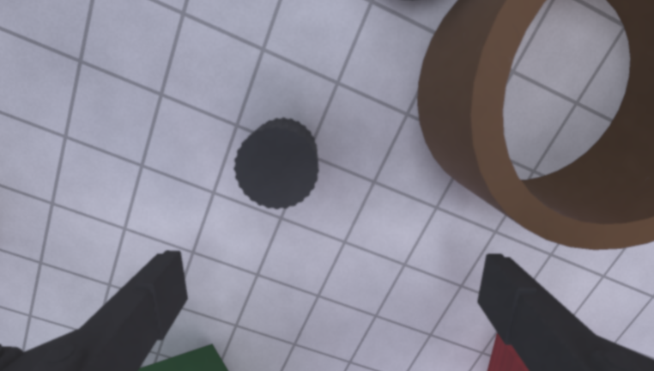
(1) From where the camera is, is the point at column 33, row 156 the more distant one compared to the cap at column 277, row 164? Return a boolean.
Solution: true
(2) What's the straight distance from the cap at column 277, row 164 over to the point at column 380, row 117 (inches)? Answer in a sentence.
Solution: From the cap at column 277, row 164 to the point at column 380, row 117 it is 2.0 in.
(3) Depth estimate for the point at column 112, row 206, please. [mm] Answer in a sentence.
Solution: The camera sees the point at column 112, row 206 at a depth of 143 mm.
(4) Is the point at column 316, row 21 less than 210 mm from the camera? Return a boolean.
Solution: true
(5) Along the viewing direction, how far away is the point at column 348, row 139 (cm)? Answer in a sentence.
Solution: The point at column 348, row 139 has a depth from the camera of 13.9 cm.
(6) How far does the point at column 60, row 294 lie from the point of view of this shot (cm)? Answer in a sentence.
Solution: The point at column 60, row 294 appears at a camera distance of 15.5 cm.
